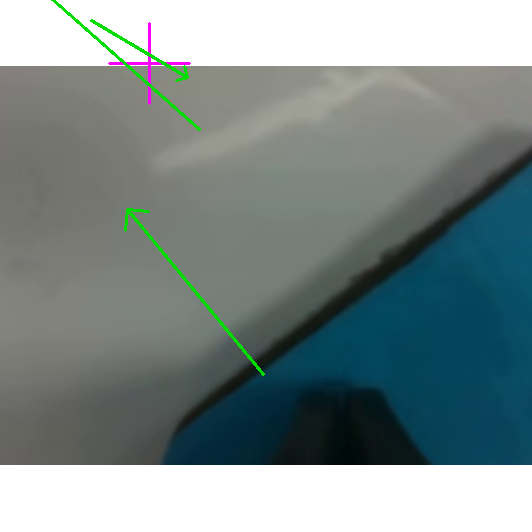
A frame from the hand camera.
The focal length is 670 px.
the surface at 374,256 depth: 11.2cm
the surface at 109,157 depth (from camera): 10.8cm
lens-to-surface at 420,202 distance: 11.1cm
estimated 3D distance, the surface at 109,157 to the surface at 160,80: 1.5cm
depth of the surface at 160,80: 10.7cm
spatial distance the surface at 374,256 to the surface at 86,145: 5.0cm
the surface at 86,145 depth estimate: 10.8cm
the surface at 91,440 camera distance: 11.5cm
